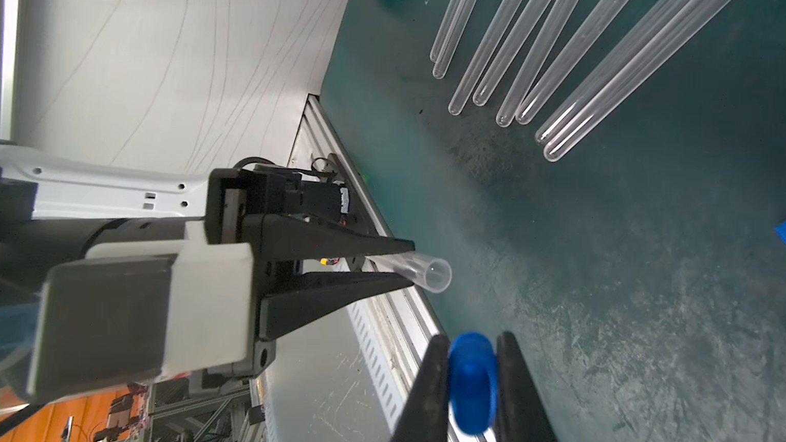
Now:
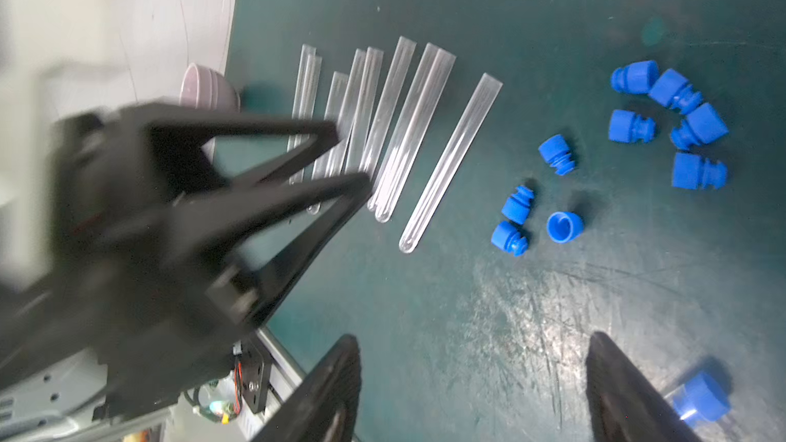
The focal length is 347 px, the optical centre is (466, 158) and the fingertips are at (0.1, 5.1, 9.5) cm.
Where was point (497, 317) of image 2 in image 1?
[695, 341]
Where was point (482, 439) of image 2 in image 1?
out of view
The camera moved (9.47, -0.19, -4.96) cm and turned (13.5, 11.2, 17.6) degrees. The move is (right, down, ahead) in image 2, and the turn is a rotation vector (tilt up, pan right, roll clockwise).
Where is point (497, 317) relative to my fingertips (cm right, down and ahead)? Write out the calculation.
Same point in image 1: (695, 341)
Lens distortion: small
Corrected for the turn = (695, 341) rotated by (-13.5, -11.2, -17.6) degrees = (686, 354)
Disparity in x = 686 − 497 = 189 px
Pixels from centre = 686 − 466 = 220 px
Depth = (focal length × move right − pixels from centre × move ahead) / disparity = (347 × 9.47 − 220 × (-4.96)) / 189 = (3286.09 − (-1091.2)) / 189 = 4377.29 / 189 = 23.2 cm
Right of the camera ≈ 2.0 cm
Down from the camera ≈ 9.9 cm
Offset = (right, down, depth) − fingertips = (2.0, 9.9, 23.2) − (0.1, 5.1, 9.5) = (1.9, 4.8, 13.7) cm
Between the fingers? no
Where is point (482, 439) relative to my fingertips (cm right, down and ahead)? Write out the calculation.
Same point in image 1: out of view, so can't triangulate
Estimated depth ≈ 23.5 cm
Right of the camera ≈ 1.1 cm
Down from the camera ≈ 17.8 cm
Offset = (right, down, depth) − fingertips = (1.1, 17.8, 23.5) − (0.1, 5.1, 9.5) = (1.0, 12.7, 14.0) cm
Between the fingers? no
